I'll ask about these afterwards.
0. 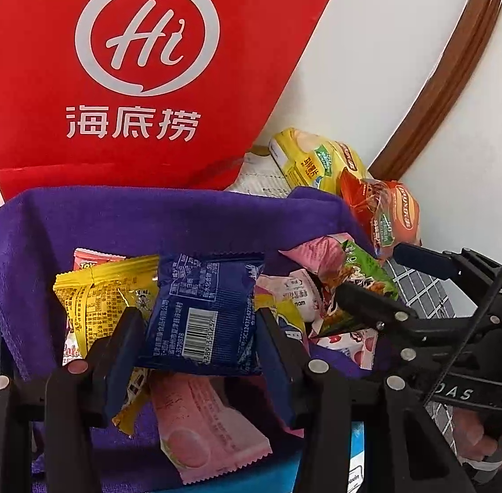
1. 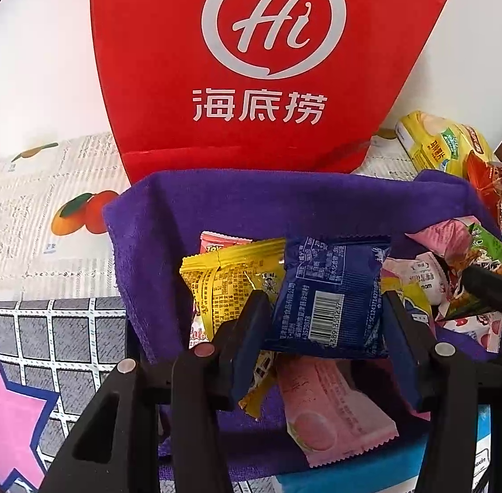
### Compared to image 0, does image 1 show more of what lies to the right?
no

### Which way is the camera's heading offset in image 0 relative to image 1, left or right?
right

